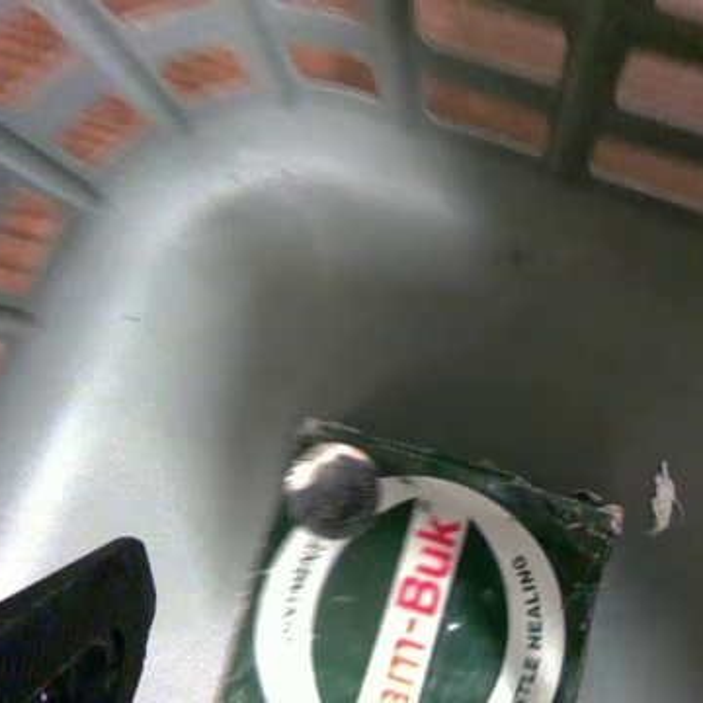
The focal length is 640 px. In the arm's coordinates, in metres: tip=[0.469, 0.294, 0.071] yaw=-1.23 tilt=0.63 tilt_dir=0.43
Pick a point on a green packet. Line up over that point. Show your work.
Green packet: pixel (430, 612)
Going straight down, the gripper lands at: (445, 556)
Error right in the picture ≈ -0.002 m
Error up in the picture ≈ -0.010 m
Picture right, in the arm's axes = (cos(yaw), sin(yaw)) = (cos(-1.23), sin(-1.23)) = (0.334, -0.942)
Picture up, in the arm's axes = (-sin(yaw), cos(yaw)) = (0.942, 0.334)
Move = error right × picture right + error up × picture up = -0.002 × (0.334, -0.942) + (-0.010) × (0.942, 0.334) = (-0.010, -0.001) m
Goal = tip + move = (0.469, 0.294) + (-0.010, -0.001) = (0.459, 0.293) m
Length of the move = √((-0.010)² + (-0.001)²) = 0.010 m
Already lined up (within 0.02 m)? 0.010 < 0.02, so yes
